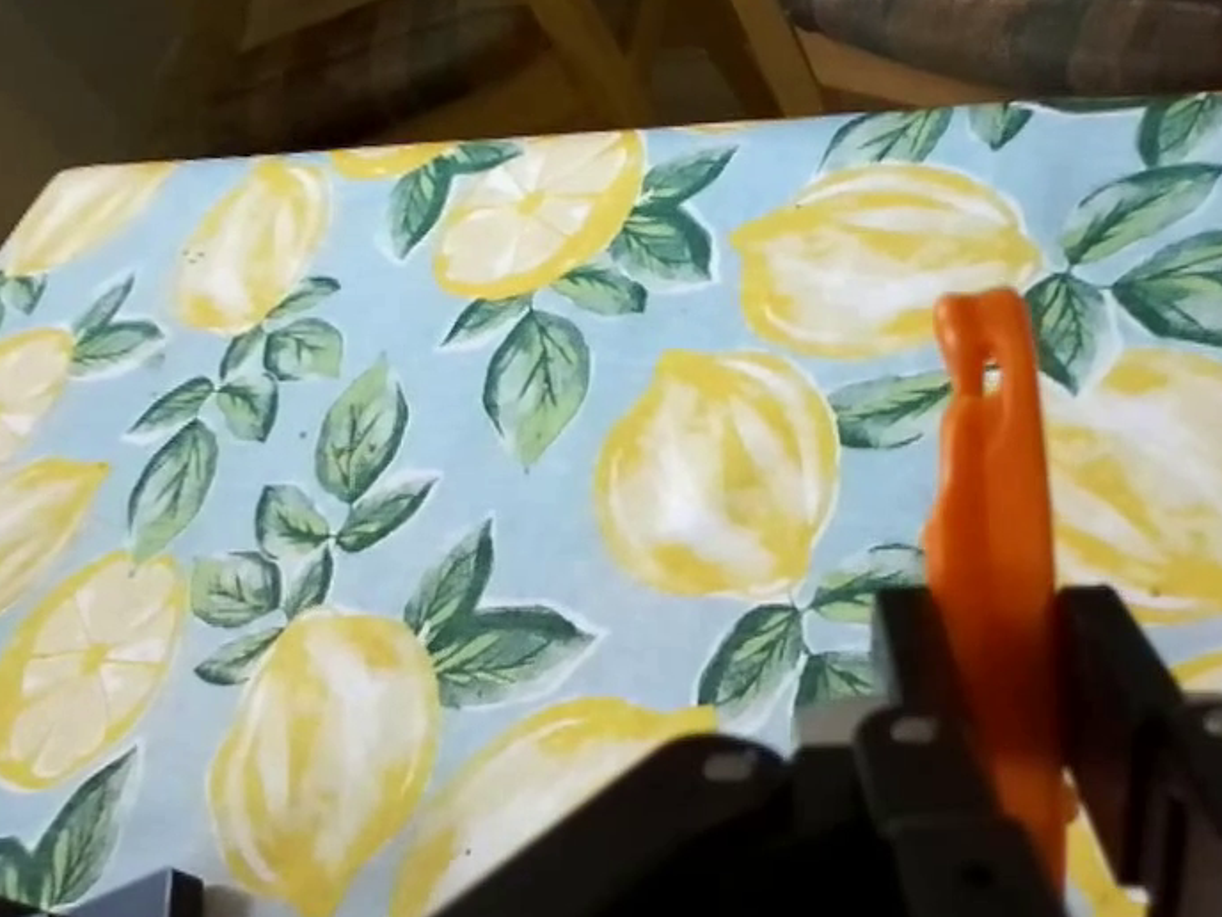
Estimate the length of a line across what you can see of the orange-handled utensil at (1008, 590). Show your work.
Real size ≈ 1.6 cm
Edges: (931, 596), (1055, 587)
Size in the image = √((1055 - 931)² + (596 - 587)²) = 124 px
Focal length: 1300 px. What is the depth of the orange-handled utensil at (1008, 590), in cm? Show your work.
Depth = focal length · real size / size in the image = 1300 · 1.6 / 124 = 16.8 cm
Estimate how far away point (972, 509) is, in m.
0.166
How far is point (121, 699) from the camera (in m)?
0.375
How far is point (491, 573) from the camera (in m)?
0.349
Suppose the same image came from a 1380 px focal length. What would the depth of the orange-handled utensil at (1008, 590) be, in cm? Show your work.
Depth = focal length · real size / size in the image = 1380 · 1.6 / 124 = 17.8 cm
